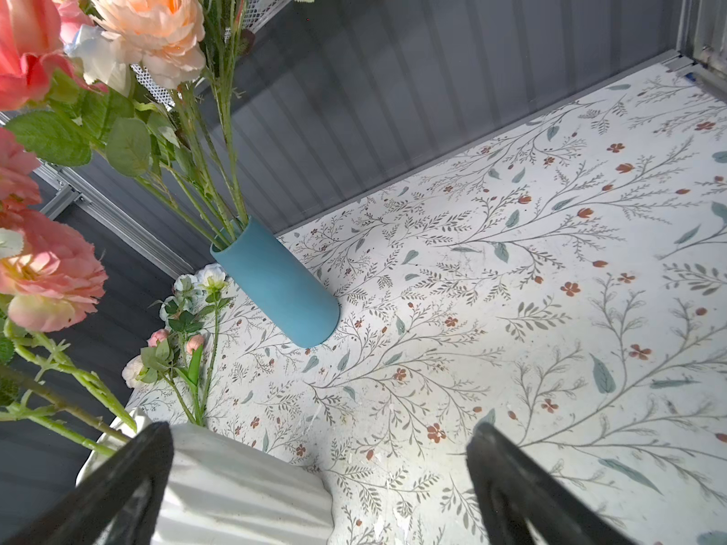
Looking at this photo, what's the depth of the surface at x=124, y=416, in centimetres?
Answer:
about 20.6 cm
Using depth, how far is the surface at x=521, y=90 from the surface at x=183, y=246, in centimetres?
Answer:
about 91.8 cm
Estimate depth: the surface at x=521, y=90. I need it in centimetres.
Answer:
about 56.7 cm
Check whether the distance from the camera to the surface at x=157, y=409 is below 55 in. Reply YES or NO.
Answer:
YES
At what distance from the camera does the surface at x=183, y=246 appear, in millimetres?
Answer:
about 886 mm
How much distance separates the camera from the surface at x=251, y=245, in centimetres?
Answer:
about 37.0 cm
